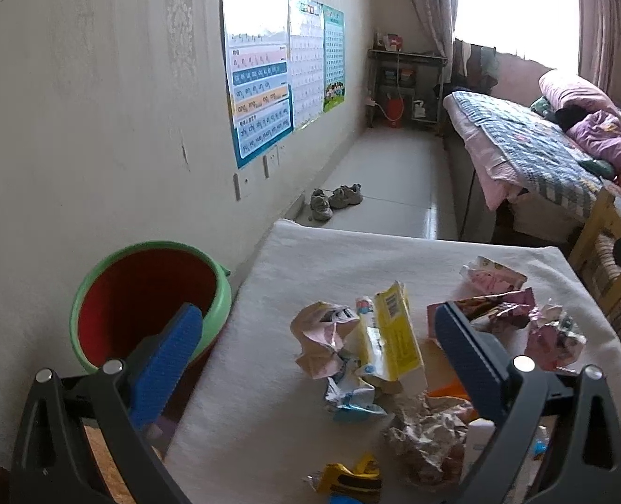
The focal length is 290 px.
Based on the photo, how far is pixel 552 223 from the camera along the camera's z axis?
0.56 metres

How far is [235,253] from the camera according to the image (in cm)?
89.1

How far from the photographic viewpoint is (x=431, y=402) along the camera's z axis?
22.8 cm

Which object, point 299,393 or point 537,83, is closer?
point 299,393

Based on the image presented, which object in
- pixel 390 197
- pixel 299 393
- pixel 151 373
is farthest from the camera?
pixel 390 197

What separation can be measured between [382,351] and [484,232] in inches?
24.63

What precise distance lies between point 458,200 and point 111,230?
4.406 feet

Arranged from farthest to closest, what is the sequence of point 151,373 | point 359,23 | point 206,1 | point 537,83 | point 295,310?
point 537,83
point 359,23
point 206,1
point 295,310
point 151,373

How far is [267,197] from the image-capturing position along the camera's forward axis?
3.315ft

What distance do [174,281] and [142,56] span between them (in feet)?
1.39

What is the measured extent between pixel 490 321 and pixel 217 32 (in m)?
0.79

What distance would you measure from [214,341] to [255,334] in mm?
48

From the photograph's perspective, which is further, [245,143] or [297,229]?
[245,143]

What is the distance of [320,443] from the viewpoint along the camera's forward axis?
221 mm

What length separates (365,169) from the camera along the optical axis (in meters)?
1.66

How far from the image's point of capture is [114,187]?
16.94 inches

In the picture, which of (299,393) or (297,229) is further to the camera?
(297,229)

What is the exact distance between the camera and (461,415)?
18.6cm

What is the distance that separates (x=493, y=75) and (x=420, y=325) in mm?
2845

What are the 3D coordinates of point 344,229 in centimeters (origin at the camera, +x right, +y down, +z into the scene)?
(14.6, -9.6, 121.1)

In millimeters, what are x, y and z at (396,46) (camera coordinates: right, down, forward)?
(804, -1913, 2098)

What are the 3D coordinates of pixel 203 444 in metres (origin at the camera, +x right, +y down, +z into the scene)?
(-0.102, 0.186, 0.215)

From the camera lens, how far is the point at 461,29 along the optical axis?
1808 millimetres
